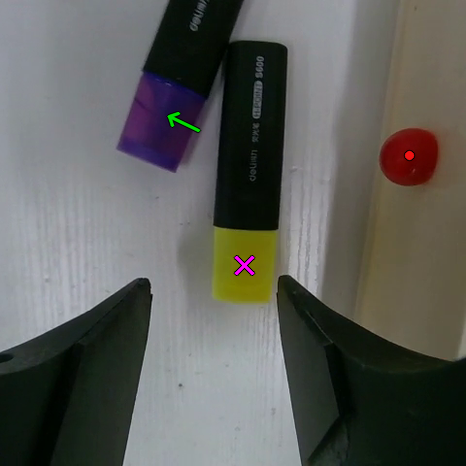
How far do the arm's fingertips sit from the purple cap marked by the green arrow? About 6.7 centimetres.
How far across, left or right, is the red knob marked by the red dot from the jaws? Right 6.4 centimetres.
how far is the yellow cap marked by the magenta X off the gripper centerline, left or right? Right 1.2 centimetres.
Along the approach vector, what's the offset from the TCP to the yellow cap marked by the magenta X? About 1.1 centimetres.
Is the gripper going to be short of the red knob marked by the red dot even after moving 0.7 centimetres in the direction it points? Yes.
